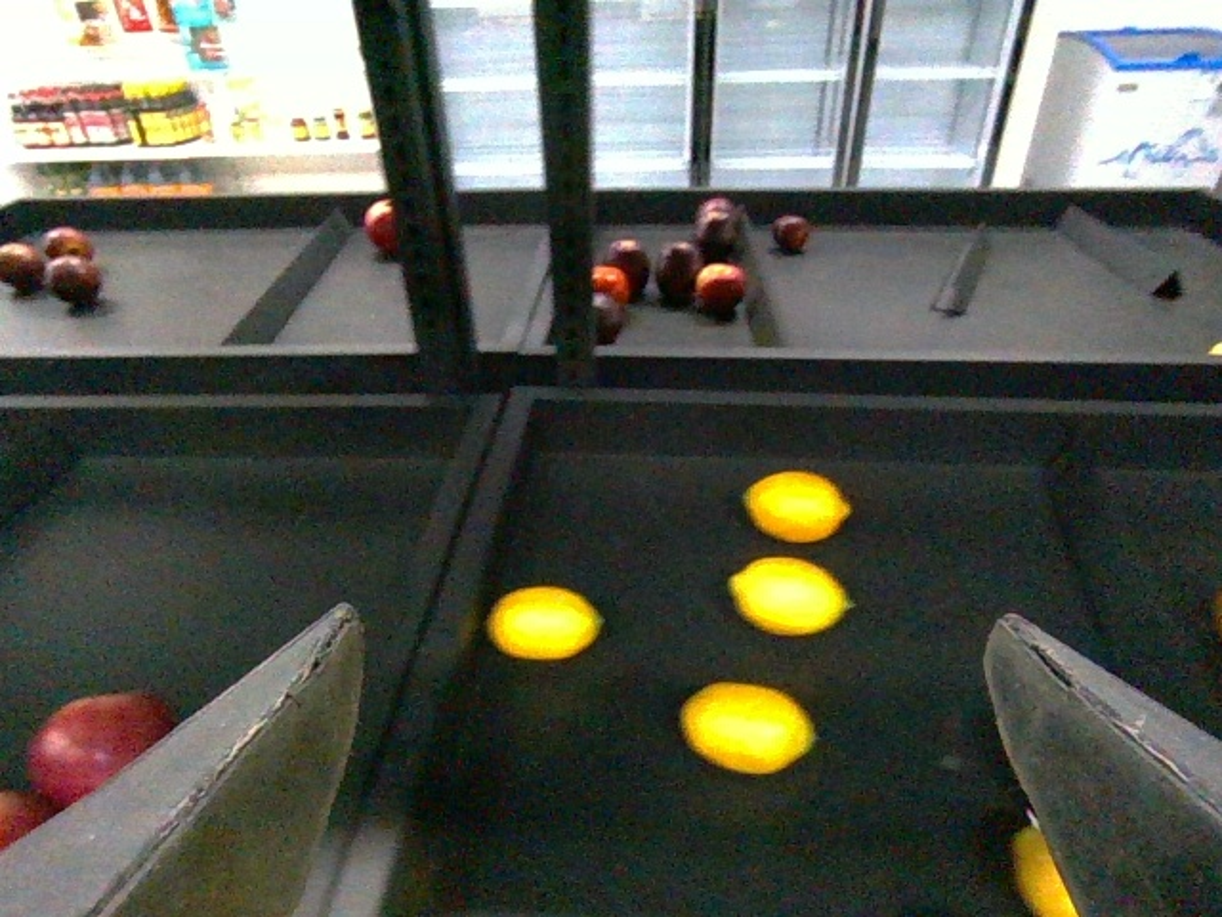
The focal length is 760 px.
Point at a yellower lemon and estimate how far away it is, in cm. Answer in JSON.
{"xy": [541, 621], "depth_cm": 60.2}
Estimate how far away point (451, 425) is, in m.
0.848
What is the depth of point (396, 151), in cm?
72.1
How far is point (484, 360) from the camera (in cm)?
89.6
